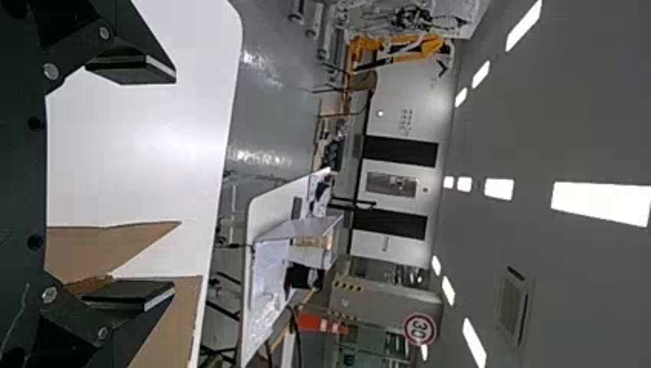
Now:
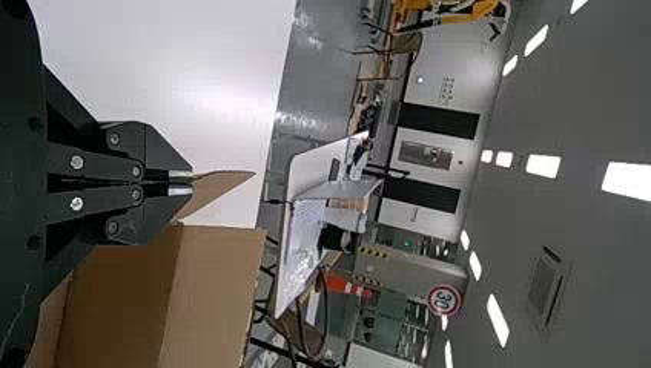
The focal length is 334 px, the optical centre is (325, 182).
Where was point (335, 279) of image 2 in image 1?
[309, 318]
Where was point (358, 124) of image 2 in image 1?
[323, 160]
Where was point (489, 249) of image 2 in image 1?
[459, 272]
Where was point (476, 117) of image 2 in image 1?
[435, 146]
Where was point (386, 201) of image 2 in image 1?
[356, 233]
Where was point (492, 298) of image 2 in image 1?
[466, 322]
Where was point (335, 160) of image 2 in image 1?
[297, 198]
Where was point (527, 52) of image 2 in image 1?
[474, 85]
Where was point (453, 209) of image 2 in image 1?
[422, 236]
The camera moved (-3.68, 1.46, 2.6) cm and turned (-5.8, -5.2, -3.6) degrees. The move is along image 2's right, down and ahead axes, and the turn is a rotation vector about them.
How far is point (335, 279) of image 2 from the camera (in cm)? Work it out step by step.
Same point in image 1: (309, 318)
Lens distortion: small
With the camera's turn undone = (309, 318) rotated by (5.8, 5.2, 3.6) degrees = (332, 280)
Disparity in x = 332 - 335 = -3 px, too small to triangulate
Estimated depth ≈ 485.9 cm
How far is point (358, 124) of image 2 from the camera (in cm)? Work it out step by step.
Same point in image 1: (323, 160)
Lens distortion: small
With the camera's turn undone = (323, 160) rotated by (5.8, 5.2, 3.6) degrees = (356, 126)
Disparity in x = 356 - 358 = -2 px, too small to triangulate
Estimated depth ≈ 502.8 cm
